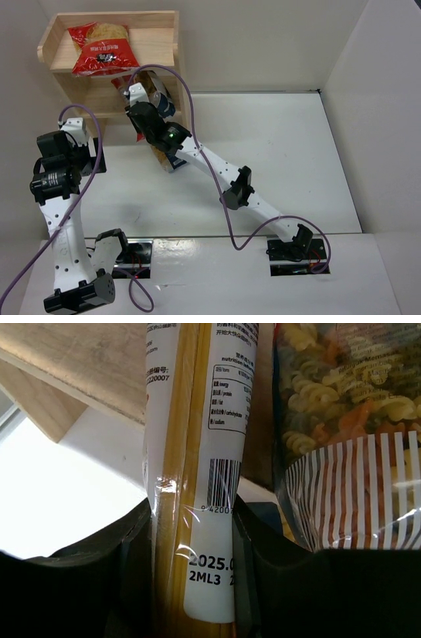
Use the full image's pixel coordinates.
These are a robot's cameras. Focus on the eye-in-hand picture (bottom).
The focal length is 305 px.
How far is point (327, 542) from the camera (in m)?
0.086
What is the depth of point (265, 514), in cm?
32.1
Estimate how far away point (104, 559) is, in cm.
6.6
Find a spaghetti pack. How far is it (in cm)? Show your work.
Pixel: (200, 429)
Opposite edges: (144, 458), (241, 461)
Apparent span = sqrt((241 - 144)^2 + (461 - 458)^2) = 97 px
Actual span: about 3.9 cm
Depth = focal length * actual span / apparent span = 305 * 3.9 / 97 = 12.3 cm
